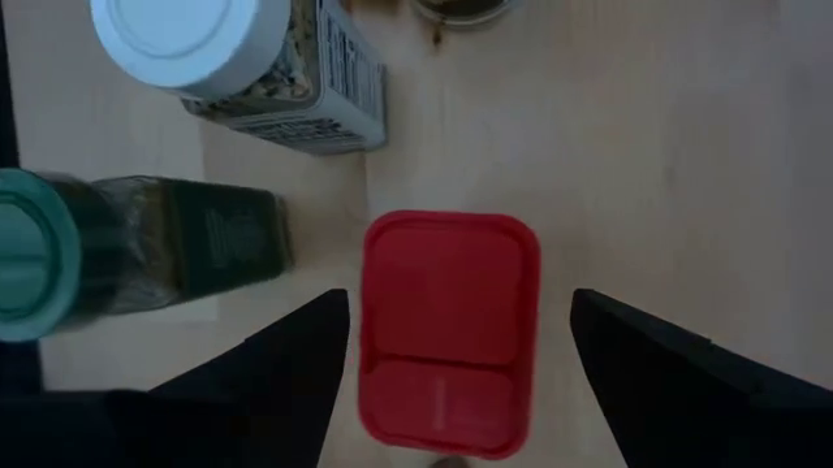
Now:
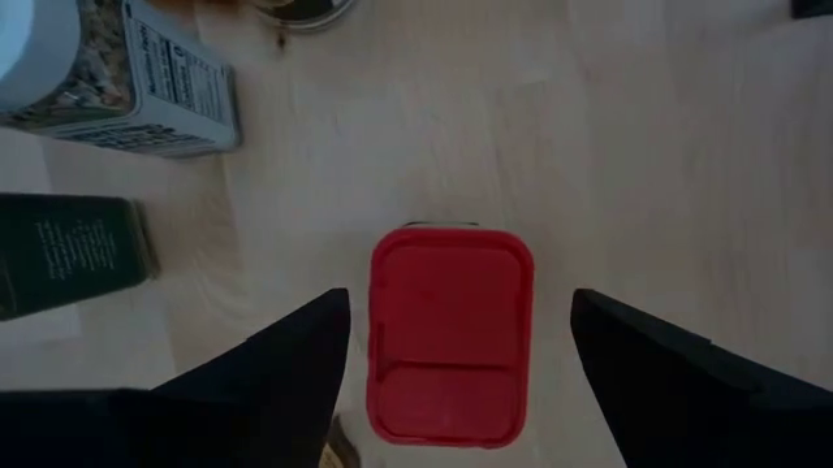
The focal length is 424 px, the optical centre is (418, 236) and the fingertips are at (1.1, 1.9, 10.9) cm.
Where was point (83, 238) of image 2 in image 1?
[239, 228]
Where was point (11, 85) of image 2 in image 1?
[225, 72]
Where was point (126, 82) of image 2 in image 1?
[313, 74]
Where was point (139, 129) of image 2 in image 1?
[310, 123]
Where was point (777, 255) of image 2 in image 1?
out of view
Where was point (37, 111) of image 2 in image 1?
[231, 100]
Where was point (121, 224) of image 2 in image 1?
[266, 216]
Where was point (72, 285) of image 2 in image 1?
[226, 273]
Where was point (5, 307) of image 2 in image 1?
[180, 290]
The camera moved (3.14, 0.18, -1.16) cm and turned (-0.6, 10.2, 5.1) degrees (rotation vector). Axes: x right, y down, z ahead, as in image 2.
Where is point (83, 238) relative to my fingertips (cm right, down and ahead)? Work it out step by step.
Same point in image 1: (239, 228)
Lens distortion: small
Without the rotation = (239, 228) rotated by (0.6, -10.2, -5.1) degrees = (142, 244)
Shift in x = 142 − 83 = 59 px
Pixels from centre = 142 − 418 = -276 px
Depth = (focal length × move right − pixels from centre × move ahead) ÷ shift = (424 × 3.14 − (-276) × (-1.16)) ÷ 59 = (1331.36 − 320.16) ÷ 59 = 1011.2 ÷ 59 = 17.1 cm
Right of the camera ≈ -13.7 cm
Down from the camera ≈ 0.1 cm
From the fingertips = (right, down, depth) − fingertips = (-13.7, 0.1, 17.1) − (1.1, 1.9, 10.9) = (-14.8, -1.8, 6.2) cm
Between the fingers? no
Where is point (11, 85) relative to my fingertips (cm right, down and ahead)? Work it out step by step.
Same point in image 1: (225, 72)
Lens distortion: small
Without the rotation = (225, 72) rotated by (0.6, -10.2, -5.1) degrees = (107, 72)
Shift in x = 107 − 11 = 96 px
Pixels from centre = 107 − 418 = -311 px
Depth = (focal length × move right − pixels from centre × move ahead) ÷ shift = (424 × 3.14 − (-311) × (-1.16)) ÷ 96 = (1331.36 − 360.76) ÷ 96 = 970.6 ÷ 96 = 10.1 cm
Right of the camera = (x − centre x) × depth ÷ focal length = (11 − 418) × 10.1 ÷ 424 = -9.7 cm
Down from the camera = (y − centre y) × depth ÷ focal length = (85 − 236) × 10.1 ÷ 424 = -3.6 cm
From the fingertips = (right, down, depth) − fingertips = (-9.7, -3.6, 10.1) − (1.1, 1.9, 10.9) = (-10.8, -5.5, -0.8) cm
Between the fingers? no
